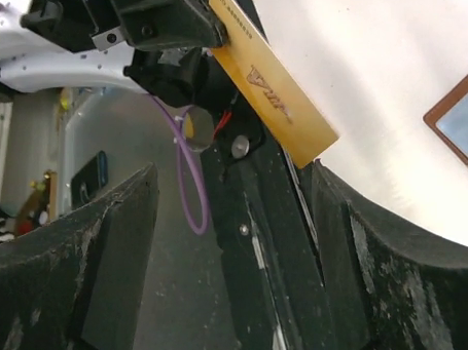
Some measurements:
the gold card side-to-side offset	Right 0.6 cm.
